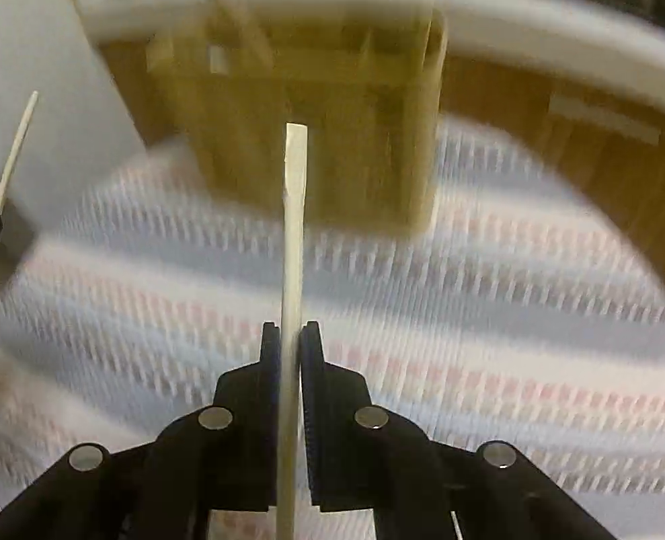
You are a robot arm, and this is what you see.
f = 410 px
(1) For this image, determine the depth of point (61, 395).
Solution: Depth: 26.0 cm.
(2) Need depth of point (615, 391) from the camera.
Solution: Estimated at 22.5 cm.
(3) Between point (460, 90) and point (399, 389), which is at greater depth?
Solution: Point (460, 90) is deeper.
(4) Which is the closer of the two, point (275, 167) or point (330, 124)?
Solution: Point (330, 124), by the look of it.
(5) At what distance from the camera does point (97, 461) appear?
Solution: I'd say 6.3 cm.
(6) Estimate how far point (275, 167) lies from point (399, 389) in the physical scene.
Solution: That's roughly 17.1 cm.
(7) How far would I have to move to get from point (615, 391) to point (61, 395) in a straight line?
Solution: Roughly 40.2 cm in a straight line.
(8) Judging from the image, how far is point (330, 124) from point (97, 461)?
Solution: The distance is about 21.3 cm.
